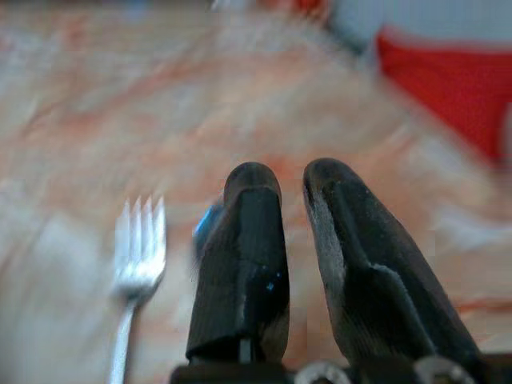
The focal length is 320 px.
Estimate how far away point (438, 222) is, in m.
0.191
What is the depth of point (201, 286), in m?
0.067
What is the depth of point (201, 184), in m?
0.205
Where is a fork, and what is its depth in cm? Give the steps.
Pixel: (139, 259)
Endpoints: (113, 290), (154, 291)
Size in the image = √((154 - 113)² + (291 - 290)²) = 41 px
Physical size ≈ 1.9 cm
Depth = focal length · physical size / size in the image = 320 · 1.9 / 41 = 14.8 cm
